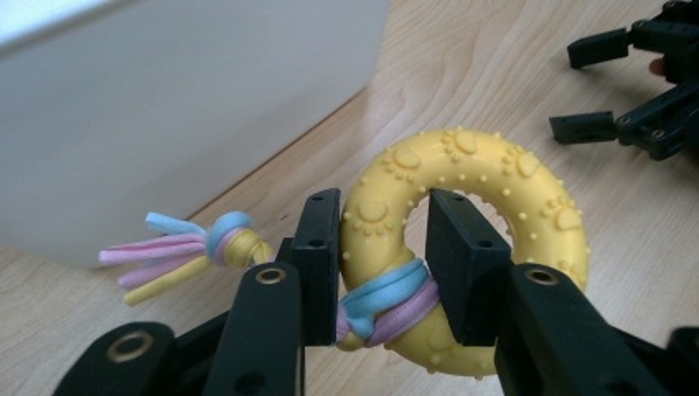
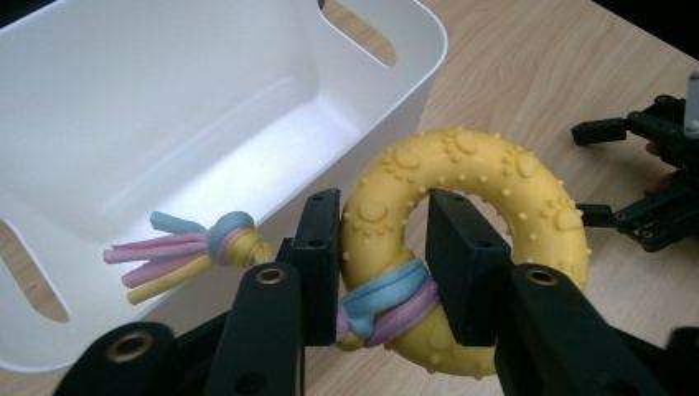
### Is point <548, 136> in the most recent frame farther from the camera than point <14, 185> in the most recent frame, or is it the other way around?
point <548, 136> in the most recent frame

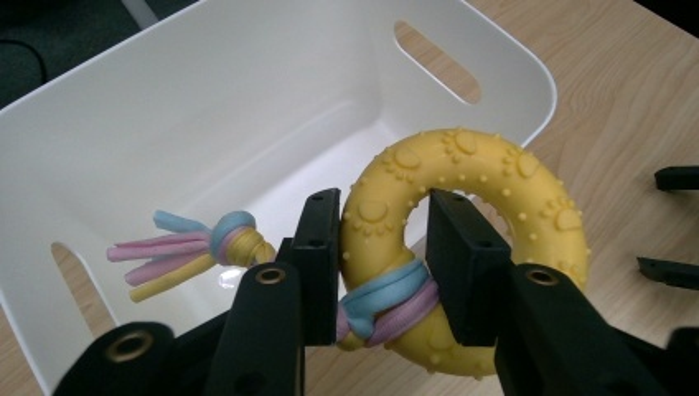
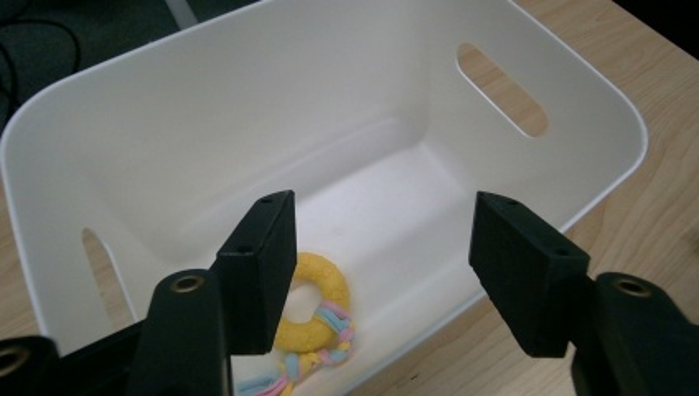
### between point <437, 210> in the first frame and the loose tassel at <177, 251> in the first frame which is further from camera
the loose tassel at <177, 251> in the first frame

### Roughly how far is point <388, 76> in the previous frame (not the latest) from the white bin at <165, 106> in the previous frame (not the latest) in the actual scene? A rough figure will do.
about 171 mm

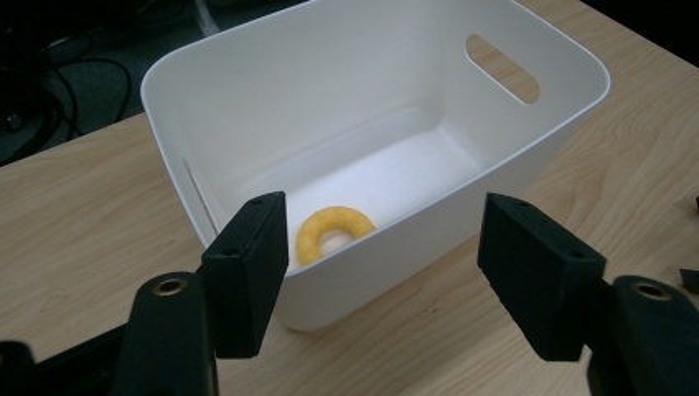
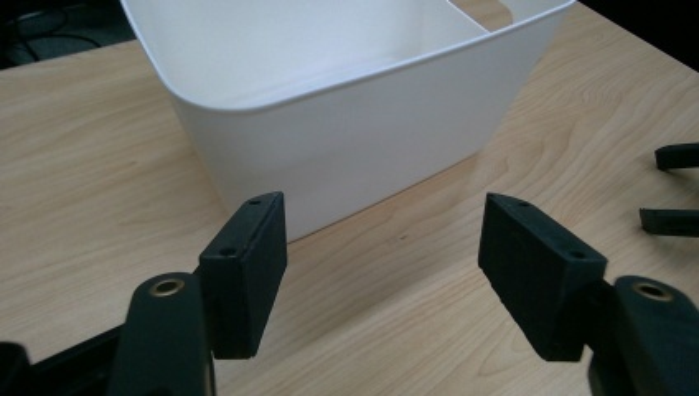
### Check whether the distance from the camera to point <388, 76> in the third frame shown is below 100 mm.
no

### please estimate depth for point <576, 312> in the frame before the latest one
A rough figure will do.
about 70 mm

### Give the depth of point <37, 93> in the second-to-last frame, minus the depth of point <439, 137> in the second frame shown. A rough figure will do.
1272 mm

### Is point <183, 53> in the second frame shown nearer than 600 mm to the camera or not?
yes

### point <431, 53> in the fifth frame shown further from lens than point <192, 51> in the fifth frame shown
yes

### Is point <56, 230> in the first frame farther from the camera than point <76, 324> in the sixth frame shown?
no

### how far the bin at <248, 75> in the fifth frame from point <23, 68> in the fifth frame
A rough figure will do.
about 1716 mm

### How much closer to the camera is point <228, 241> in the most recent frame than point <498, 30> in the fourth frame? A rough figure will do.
140 mm

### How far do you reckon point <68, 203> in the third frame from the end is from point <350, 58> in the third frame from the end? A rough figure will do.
about 195 mm

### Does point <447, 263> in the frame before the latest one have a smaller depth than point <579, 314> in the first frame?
no

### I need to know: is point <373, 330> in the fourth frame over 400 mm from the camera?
no

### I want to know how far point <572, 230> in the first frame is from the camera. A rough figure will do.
about 90 mm

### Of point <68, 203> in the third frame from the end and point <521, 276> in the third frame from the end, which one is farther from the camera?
point <68, 203> in the third frame from the end

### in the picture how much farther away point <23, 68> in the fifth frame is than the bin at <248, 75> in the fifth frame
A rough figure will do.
about 1137 mm

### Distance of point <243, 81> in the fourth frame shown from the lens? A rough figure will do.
about 224 mm

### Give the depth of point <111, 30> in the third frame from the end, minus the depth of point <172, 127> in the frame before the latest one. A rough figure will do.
1080 mm

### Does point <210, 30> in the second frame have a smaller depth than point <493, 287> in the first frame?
no

